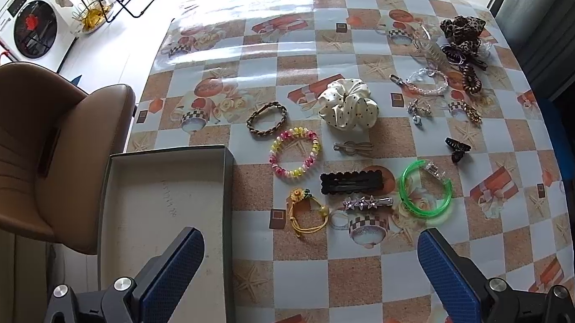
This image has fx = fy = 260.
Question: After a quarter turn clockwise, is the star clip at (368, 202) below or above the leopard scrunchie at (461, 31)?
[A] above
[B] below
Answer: A

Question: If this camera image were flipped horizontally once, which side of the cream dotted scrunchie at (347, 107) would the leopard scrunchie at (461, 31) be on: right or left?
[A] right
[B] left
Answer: B

